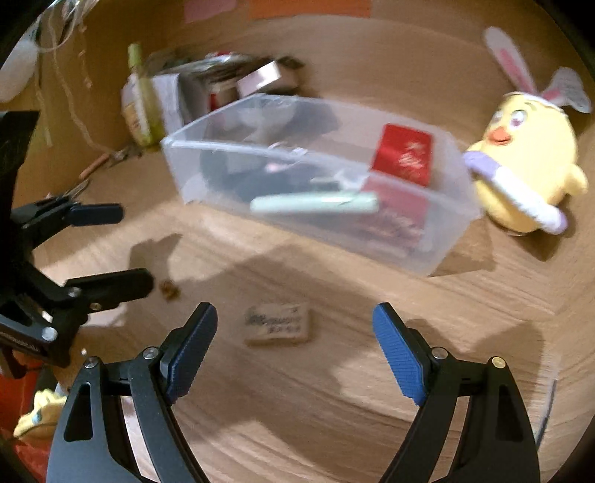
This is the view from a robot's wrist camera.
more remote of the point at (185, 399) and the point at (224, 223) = point at (224, 223)
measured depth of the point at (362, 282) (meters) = 0.162
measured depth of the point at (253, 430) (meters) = 0.097
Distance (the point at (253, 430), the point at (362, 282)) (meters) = 0.125
